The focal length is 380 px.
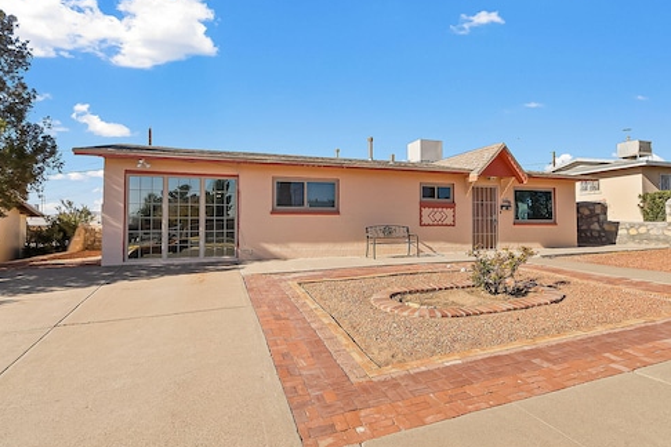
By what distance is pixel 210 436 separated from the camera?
2.68m

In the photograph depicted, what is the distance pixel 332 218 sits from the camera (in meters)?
12.2

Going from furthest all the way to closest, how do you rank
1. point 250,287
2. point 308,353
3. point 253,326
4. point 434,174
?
1. point 434,174
2. point 250,287
3. point 253,326
4. point 308,353

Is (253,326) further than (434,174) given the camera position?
No

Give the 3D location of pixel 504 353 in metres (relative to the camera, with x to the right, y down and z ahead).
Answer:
(1.74, 1.33, 3.83)

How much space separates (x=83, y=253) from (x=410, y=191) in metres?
16.3

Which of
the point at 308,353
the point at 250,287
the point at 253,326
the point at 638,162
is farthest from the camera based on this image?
the point at 638,162

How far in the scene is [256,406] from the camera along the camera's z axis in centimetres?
306

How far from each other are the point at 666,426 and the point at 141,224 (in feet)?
38.4

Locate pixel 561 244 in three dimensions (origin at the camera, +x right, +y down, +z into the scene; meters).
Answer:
(8.97, 0.84, 14.48)

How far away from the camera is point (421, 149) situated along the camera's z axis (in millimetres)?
18290

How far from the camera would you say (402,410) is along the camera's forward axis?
2.86 metres

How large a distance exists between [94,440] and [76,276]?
26.2 ft

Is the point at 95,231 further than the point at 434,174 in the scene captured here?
Yes

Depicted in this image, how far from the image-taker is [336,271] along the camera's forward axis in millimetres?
9445

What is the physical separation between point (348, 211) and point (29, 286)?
7.79 m

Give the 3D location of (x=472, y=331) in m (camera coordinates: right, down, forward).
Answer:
(1.69, 1.32, 4.61)

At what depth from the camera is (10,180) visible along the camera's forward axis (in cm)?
1000

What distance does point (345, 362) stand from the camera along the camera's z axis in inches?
151

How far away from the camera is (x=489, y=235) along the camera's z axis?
13.7 meters

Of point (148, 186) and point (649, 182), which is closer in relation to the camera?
point (148, 186)

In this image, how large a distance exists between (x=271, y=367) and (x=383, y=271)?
5764 millimetres

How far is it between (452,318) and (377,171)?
7840 millimetres
